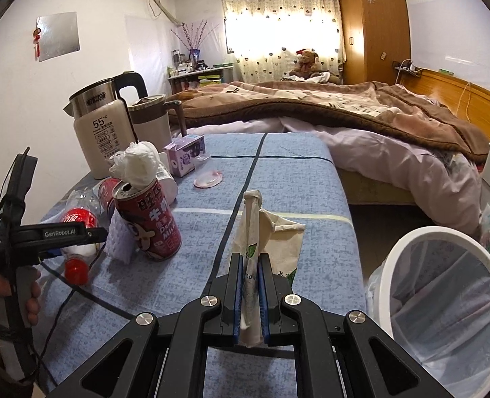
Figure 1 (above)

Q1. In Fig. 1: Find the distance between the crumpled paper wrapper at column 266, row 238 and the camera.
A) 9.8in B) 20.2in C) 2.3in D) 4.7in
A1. D

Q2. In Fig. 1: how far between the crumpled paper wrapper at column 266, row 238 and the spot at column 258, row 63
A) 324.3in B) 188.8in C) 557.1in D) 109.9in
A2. D

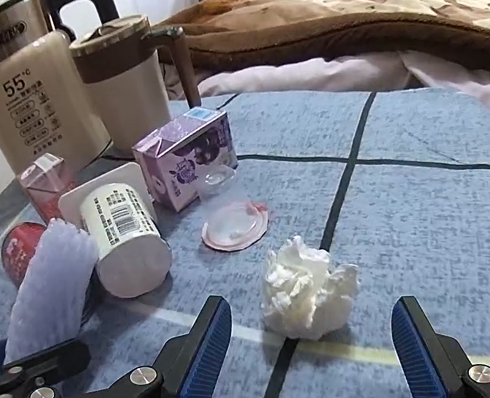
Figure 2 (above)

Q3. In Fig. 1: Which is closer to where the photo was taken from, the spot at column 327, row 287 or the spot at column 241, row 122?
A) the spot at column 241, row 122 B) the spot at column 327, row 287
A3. B

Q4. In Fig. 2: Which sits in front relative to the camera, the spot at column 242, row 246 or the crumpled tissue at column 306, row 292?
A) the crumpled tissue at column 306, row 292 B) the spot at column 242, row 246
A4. A

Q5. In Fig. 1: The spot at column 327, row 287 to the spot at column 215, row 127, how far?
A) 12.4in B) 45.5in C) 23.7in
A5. C

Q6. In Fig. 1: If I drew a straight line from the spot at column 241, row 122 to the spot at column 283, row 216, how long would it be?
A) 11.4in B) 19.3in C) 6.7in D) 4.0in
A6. B

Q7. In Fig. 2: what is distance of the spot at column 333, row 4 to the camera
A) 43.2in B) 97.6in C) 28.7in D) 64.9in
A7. A

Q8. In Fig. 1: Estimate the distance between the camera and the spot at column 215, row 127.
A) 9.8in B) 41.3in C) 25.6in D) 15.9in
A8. C

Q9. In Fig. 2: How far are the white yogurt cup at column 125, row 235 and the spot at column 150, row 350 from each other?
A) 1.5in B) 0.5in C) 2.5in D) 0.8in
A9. C

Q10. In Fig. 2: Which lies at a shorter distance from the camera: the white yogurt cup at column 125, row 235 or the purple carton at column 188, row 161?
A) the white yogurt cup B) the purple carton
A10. A

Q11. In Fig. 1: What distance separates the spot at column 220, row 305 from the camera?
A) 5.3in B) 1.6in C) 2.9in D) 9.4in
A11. C

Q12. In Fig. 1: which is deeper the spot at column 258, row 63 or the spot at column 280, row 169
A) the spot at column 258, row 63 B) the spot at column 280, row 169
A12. A

